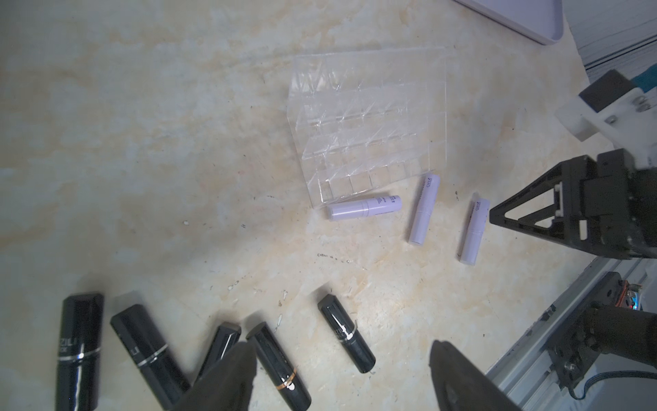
From where the picture was taken, the beige tabletop at x=142, y=142 is about 18.6 centimetres away.
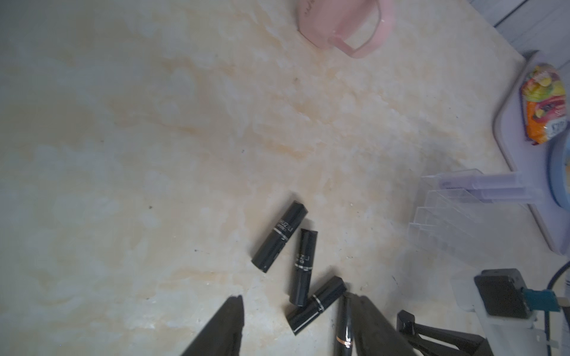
From where the picture was taken, the surface at x=438, y=126 is about 32.1 centimetres away.
